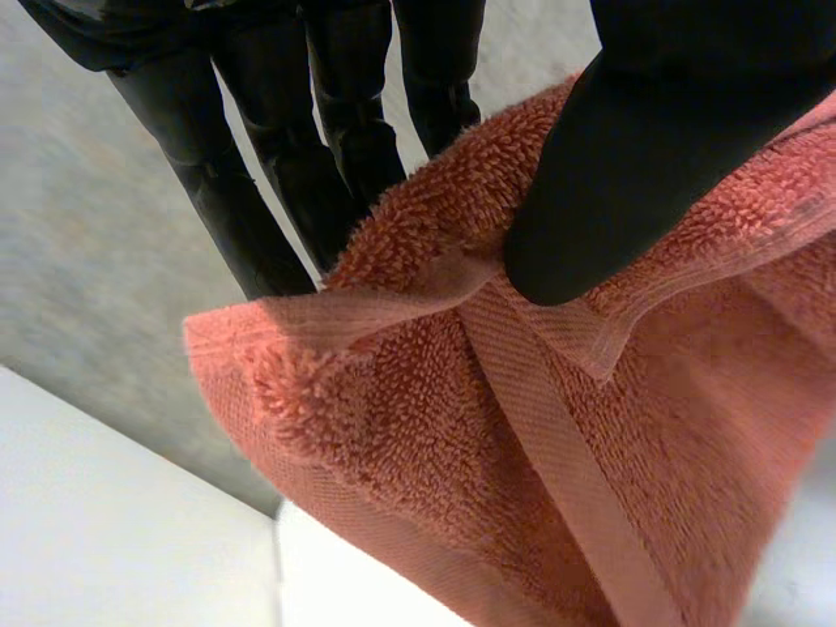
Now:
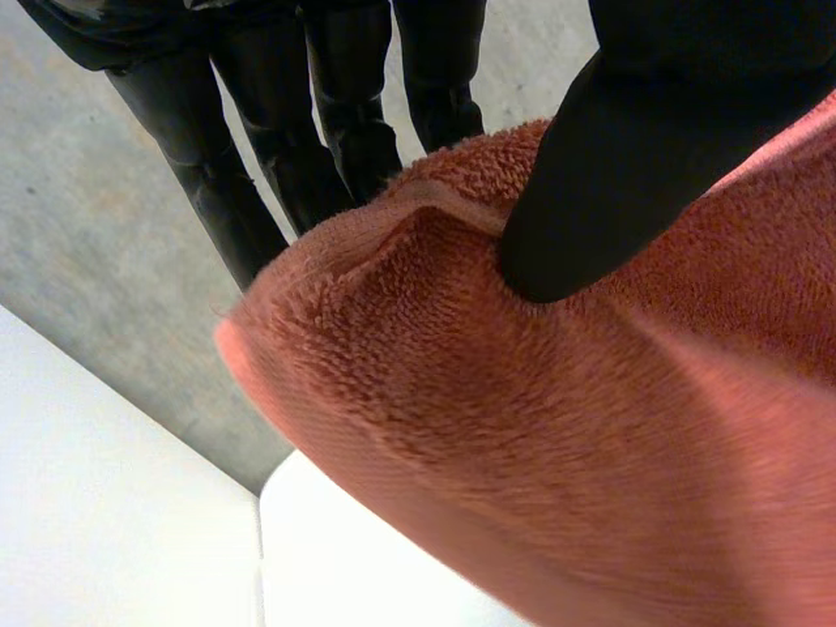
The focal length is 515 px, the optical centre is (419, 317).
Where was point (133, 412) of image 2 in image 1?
[133, 447]
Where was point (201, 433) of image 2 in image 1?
[207, 460]
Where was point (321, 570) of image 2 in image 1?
[338, 583]
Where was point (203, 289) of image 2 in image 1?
[187, 311]
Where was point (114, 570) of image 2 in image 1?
[112, 609]
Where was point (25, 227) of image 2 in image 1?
out of view
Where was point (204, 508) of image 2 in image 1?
[214, 536]
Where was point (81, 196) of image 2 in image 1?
[49, 233]
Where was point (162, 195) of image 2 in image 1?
[131, 220]
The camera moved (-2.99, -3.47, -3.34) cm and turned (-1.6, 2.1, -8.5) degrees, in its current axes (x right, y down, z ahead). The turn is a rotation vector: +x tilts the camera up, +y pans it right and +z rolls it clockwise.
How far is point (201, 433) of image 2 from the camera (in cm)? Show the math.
Match in image 1: (207, 460)
Lens distortion: small
Without the rotation = (207, 460) rotated by (1.6, -2.1, 8.5) degrees = (168, 412)
Parallax in x = 168 - 201 = -33 px
Pixels from centre = 168 - 419 = -251 px
Depth = (focal length · move right - pixels from centre · move ahead) / parallax = (515 · (-2.99) - (-251) · (-3.34)) / (-33) = (-1539.85 - 838.34) / (-33) = -2378.19 / (-33) = 72.1 cm
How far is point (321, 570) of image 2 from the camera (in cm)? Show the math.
Match in image 1: (338, 583)
Lens distortion: small
Without the rotation = (338, 583) rotated by (1.6, -2.1, 8.5) degrees = (283, 551)
Parallax in x = 283 - 321 = -38 px
Pixels from centre = 283 - 419 = -136 px
Depth = (focal length · move right - pixels from centre · move ahead) / parallax = (515 · (-2.99) - (-136) · (-3.34)) / (-38) = (-1539.85 - 454.24) / (-38) = -1994.09 / (-38) = 52.5 cm
